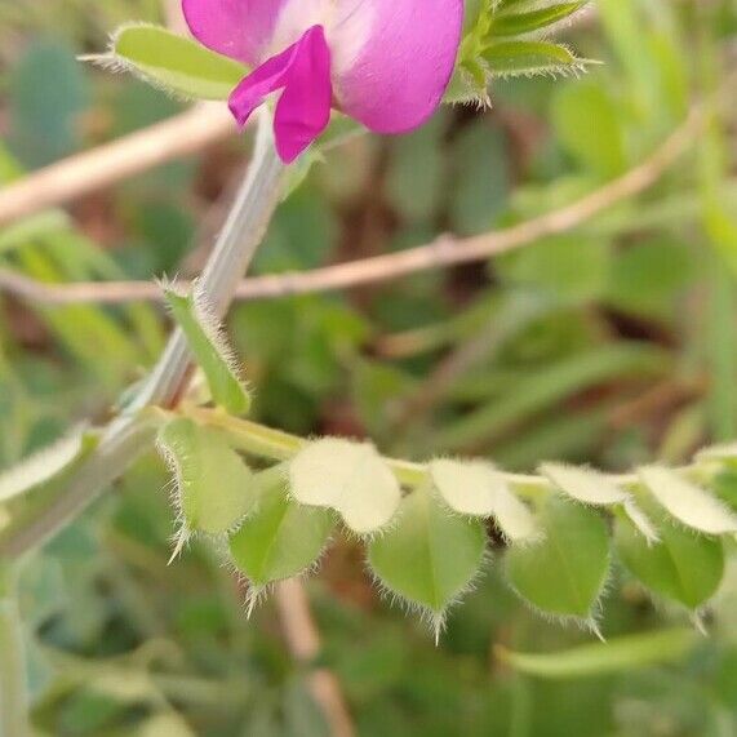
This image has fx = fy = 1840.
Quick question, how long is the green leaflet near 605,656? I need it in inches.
0.8 inches

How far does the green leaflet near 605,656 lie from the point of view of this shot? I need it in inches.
7.7 inches

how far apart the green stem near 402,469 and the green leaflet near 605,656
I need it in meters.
0.058 meters

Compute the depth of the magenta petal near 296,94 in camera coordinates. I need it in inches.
5.2 inches

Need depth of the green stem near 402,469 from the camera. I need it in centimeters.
14.7 centimeters

